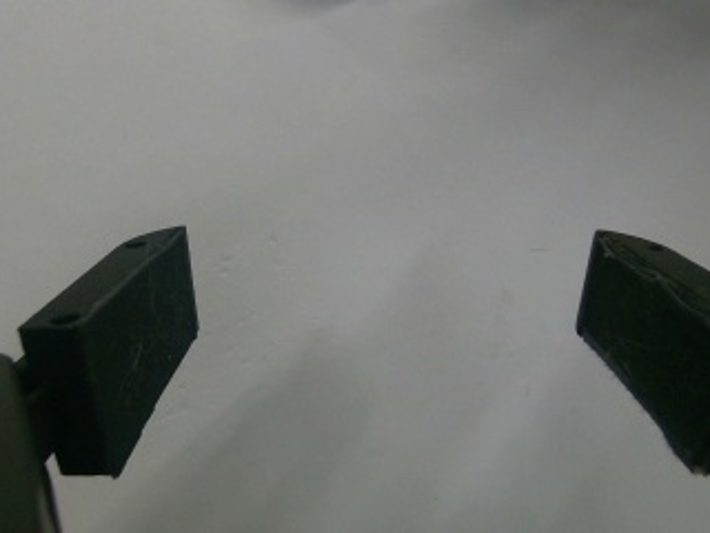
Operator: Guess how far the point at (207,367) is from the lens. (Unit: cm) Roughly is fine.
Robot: 14 centimeters
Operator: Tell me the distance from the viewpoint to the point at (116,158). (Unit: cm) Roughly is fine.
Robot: 18 centimeters
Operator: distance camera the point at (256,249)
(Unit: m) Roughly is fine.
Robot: 0.16 meters
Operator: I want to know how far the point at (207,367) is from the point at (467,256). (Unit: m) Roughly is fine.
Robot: 0.09 meters
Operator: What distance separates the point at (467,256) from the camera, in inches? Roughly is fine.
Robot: 7 inches
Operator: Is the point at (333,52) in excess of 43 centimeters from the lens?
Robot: No
